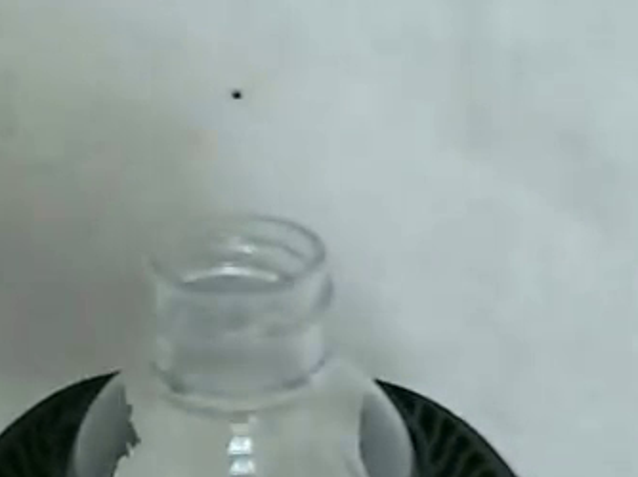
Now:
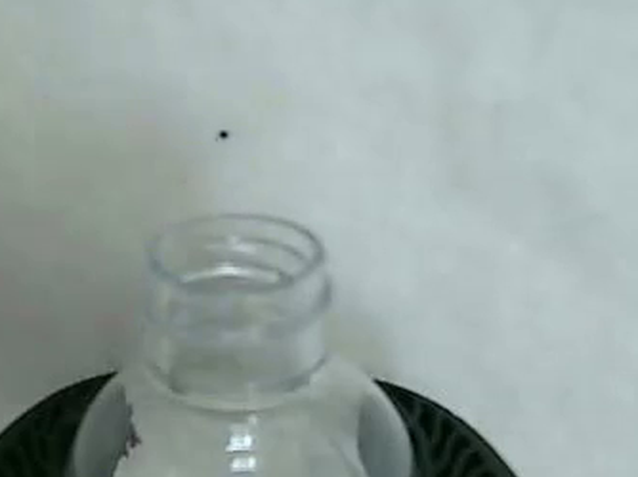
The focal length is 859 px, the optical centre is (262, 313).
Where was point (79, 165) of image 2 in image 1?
[87, 120]
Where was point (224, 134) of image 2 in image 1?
[236, 94]
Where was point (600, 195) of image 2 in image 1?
[614, 150]
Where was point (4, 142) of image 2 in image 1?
[12, 97]
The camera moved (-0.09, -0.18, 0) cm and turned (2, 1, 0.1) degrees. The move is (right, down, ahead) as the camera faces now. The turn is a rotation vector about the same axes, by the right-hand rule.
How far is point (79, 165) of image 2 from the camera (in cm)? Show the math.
Match in image 1: (87, 120)
Lens distortion: small
With the camera's turn undone = (87, 120) rotated by (-2, -1, -0.1) degrees = (72, 151)
Disparity in y = 151 - 165 = -14 px
Pixels from centre = 151 - 313 = -162 px
Depth = (focal length * move down - pixels from centre * move ahead) / disparity = (859 * (-0.18) - (-162) * 0) / (-14) = (-154.62 - 0) / (-14) = -154.62 / (-14) = 11.0 cm
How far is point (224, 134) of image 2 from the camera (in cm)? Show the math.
Match in image 1: (236, 94)
Lens distortion: small
With the camera's turn undone = (236, 94) rotated by (-2, -1, -0.1) degrees = (221, 126)
Disparity in y = 126 - 134 = -8 px, too small to triangulate
Depth by eye ~ 11.0 cm
